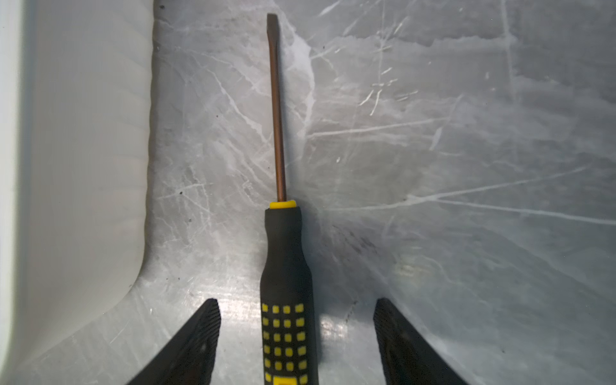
What planar nudge makes the fingers point straight at the white bin at pixel (83, 166)? Round it. Spell it out.
Answer: Left three inches / up two inches.
What depth does the camera see the screwdriver at pixel (286, 263) at? Round it. Spell it out.
Answer: Four inches.
Can you tell how far the white bin at pixel (83, 166) is from the camera? Round it. Spell it out.
Answer: Three inches.
